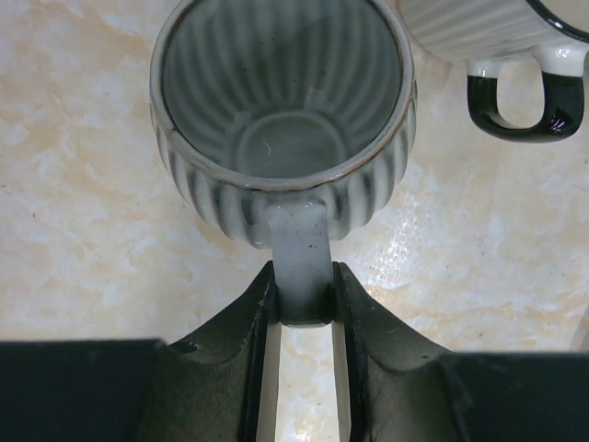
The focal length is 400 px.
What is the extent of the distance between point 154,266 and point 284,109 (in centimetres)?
12.4

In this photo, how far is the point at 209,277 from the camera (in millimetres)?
231

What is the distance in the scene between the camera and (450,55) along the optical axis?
18.7cm

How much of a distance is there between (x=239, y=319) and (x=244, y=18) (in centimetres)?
10.6

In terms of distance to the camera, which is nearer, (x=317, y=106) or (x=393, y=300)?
(x=317, y=106)

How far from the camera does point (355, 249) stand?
0.763 feet

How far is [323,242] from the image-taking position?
124 mm

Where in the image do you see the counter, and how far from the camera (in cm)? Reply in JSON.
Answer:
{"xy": [21, 184], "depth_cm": 20.9}

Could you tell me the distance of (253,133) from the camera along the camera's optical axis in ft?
0.505

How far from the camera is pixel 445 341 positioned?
0.255 meters

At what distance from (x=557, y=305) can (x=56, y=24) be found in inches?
12.93

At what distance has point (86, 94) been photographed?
0.654ft

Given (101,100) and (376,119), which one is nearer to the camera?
(376,119)

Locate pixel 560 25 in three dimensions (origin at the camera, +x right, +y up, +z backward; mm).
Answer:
(80, 59, -115)

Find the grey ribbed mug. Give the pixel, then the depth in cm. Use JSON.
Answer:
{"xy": [283, 120], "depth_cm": 15.7}

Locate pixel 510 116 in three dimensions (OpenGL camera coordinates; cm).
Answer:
(12.1, 5.9, -21.8)

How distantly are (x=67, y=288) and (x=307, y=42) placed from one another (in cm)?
18.6

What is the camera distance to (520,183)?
0.229m

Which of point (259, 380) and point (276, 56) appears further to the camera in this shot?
point (276, 56)
